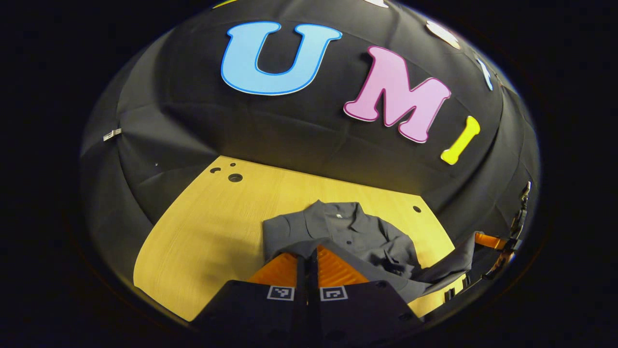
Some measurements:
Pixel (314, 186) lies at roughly 23.3 in from the camera.
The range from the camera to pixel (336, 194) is 22.9 in.
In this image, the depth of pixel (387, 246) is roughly 15.2 in.
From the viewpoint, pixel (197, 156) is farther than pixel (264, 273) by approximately 18.1 in.
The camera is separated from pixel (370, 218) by 19.3 in.
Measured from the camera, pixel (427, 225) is 20.1 in away.
